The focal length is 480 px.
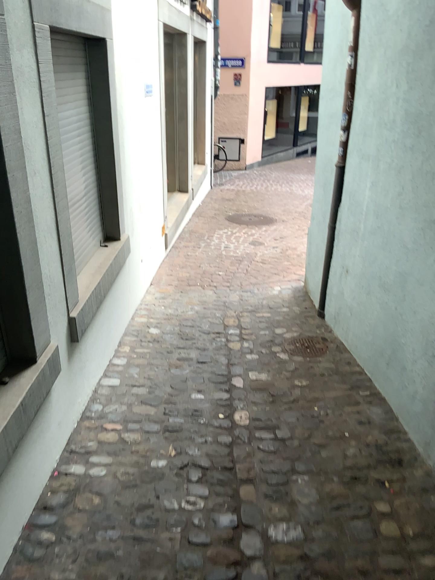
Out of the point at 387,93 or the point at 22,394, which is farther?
the point at 387,93

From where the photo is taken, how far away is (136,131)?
10.5 feet

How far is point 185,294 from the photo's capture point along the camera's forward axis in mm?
4090

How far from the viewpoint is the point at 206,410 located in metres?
2.52

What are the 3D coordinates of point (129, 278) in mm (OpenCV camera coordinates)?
(-606, -34, 3338)

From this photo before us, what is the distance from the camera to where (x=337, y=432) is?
7.64ft

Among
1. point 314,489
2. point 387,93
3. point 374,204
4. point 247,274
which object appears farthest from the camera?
point 247,274

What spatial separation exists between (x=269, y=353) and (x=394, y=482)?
4.06 feet

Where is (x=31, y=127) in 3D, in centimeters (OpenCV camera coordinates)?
(-65, -55, 170)

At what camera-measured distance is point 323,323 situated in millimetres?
3520

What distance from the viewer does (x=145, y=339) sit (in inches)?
127

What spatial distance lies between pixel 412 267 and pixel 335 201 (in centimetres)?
121

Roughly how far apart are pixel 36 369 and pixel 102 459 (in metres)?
0.58

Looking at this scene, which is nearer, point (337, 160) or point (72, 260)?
point (72, 260)

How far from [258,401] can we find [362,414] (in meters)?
0.54

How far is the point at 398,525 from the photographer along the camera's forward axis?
182cm

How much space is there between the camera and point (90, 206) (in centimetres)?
280

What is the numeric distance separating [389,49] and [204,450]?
2.13 m

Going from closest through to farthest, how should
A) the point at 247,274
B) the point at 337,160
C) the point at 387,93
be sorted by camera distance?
the point at 387,93 → the point at 337,160 → the point at 247,274

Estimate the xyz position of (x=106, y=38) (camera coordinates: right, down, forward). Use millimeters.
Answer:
(-615, -1369, 2689)

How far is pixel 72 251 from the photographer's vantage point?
7.54ft

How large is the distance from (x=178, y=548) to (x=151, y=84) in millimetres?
2808

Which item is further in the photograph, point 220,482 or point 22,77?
point 220,482
